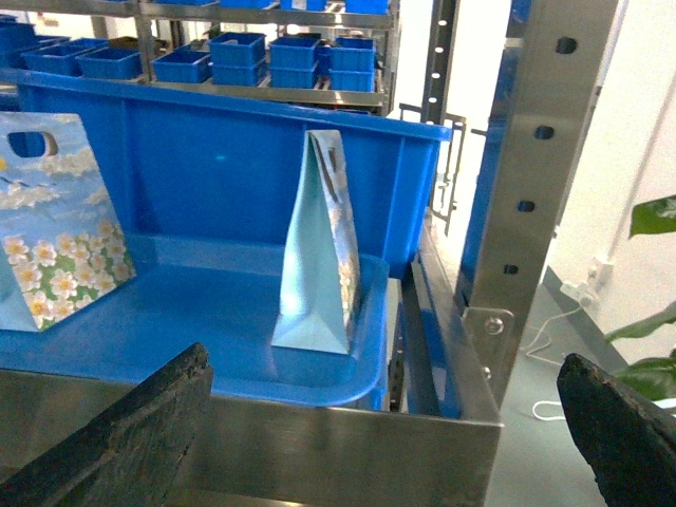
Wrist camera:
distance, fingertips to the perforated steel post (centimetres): 22.0
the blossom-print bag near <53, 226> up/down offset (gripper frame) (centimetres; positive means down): 6.6
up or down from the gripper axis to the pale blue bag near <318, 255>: down
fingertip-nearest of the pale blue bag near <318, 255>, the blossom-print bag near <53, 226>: pale blue bag
